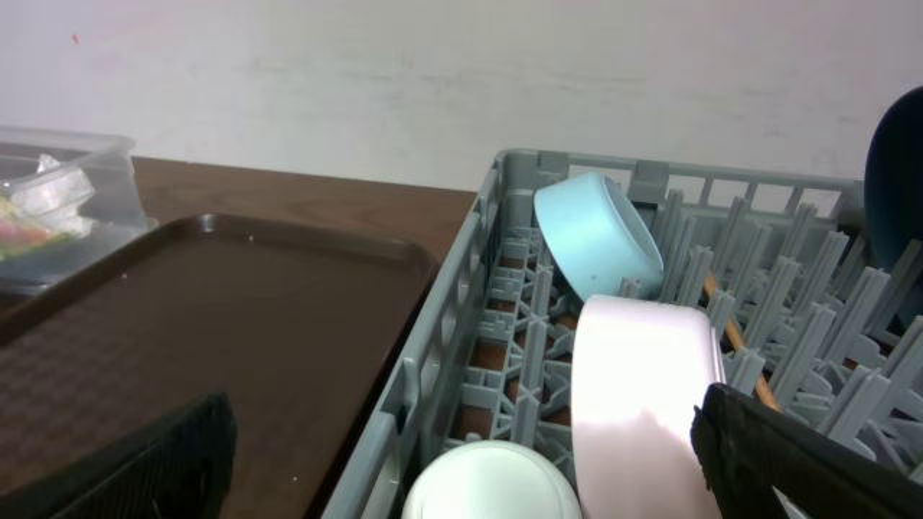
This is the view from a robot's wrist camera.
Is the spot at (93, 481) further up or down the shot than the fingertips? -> down
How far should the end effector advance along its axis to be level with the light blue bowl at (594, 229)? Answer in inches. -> roughly 8.8 in
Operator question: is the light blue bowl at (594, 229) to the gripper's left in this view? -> no
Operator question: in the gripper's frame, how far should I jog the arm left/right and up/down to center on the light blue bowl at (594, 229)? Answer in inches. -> right 3.6 in, down 1.7 in
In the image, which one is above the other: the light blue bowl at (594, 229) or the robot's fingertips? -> the light blue bowl at (594, 229)
